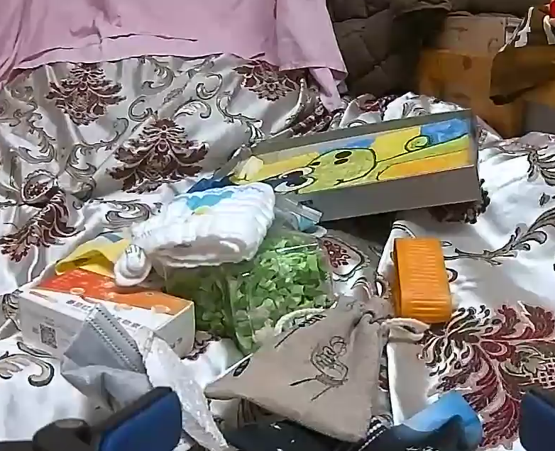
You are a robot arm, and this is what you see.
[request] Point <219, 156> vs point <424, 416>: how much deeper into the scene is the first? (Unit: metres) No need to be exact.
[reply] 0.58 metres
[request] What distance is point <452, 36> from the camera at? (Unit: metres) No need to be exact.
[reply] 0.90 metres
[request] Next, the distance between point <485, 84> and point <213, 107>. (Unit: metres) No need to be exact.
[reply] 0.46 metres
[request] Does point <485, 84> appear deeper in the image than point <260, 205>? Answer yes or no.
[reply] Yes
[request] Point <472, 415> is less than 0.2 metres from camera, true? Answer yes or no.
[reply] No
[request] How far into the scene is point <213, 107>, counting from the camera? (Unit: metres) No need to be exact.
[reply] 0.91 metres
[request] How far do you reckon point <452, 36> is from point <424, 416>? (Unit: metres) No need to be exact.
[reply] 0.81 metres
